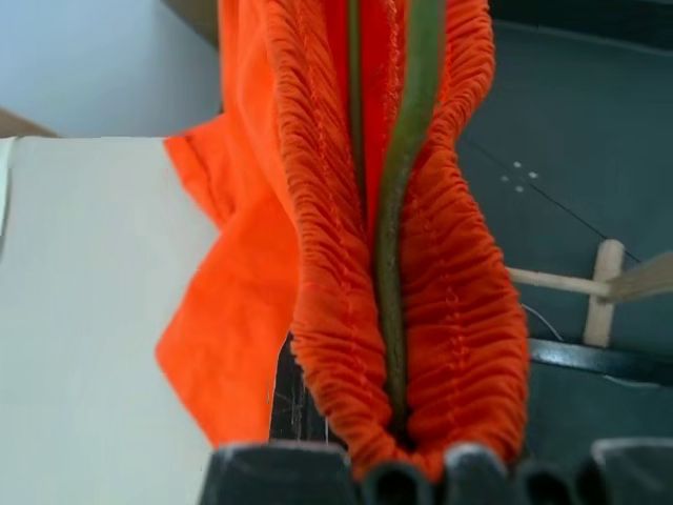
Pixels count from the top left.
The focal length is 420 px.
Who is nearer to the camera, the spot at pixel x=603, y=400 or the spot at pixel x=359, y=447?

spot at pixel x=359, y=447

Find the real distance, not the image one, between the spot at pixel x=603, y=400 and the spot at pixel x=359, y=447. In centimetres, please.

93.0

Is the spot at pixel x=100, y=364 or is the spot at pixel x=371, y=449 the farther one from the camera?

spot at pixel x=100, y=364

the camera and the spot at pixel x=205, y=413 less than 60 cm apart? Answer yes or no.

Yes

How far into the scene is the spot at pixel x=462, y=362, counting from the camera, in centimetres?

8.6

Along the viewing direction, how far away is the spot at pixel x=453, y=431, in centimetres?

8.4

